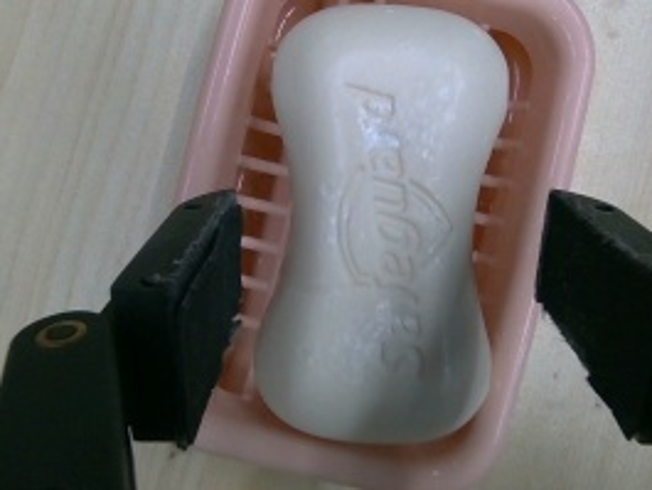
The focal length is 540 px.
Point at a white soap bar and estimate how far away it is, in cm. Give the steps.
Position in the image: (389, 72)
Edge pixels: (368, 442), (394, 5)
Apparent span = sqrt((394 - 368)^2 + (442 - 5)^2) = 438 px
True span ≈ 9.1 cm
Distance from the camera = focal length * true span / apparent span = 540 * 9.1 / 438 = 11.2 cm
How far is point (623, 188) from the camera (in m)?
0.151
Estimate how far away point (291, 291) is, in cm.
10.9
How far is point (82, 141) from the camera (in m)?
0.148
